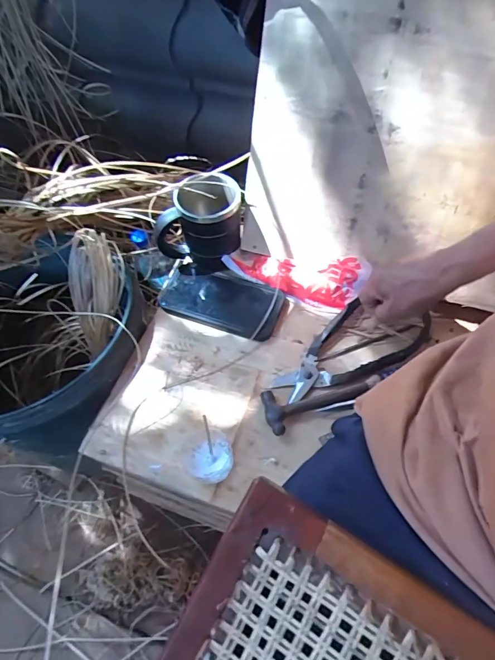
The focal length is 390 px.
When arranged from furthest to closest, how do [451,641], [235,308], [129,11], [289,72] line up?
[129,11]
[235,308]
[289,72]
[451,641]

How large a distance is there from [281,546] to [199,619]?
8.0cm

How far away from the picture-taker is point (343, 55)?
1.336 feet

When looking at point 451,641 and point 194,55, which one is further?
point 194,55

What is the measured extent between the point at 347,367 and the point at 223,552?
0.871 feet

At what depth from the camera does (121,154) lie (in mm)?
933

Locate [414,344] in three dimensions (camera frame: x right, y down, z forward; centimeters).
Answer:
(20.5, 1.8, 48.1)

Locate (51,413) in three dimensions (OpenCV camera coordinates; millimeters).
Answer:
(-226, 97, 452)

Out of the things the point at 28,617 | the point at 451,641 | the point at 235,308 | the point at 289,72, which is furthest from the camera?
the point at 28,617

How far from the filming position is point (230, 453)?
1.435 feet

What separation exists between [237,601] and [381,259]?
1.301 feet

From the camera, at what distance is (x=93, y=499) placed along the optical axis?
71.1cm

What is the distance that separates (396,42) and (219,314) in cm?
35.1

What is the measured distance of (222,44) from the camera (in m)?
0.700

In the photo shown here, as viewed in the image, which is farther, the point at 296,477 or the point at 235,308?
the point at 235,308

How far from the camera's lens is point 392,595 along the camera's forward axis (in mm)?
271

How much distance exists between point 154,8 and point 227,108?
223 mm

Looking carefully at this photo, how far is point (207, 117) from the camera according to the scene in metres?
0.883

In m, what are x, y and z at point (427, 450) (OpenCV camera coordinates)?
(0.139, 0.093, 0.303)

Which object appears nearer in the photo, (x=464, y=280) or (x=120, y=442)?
(x=464, y=280)

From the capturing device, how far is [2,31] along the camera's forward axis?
0.648 m

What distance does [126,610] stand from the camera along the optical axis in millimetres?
633

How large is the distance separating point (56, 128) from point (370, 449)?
34.68 inches
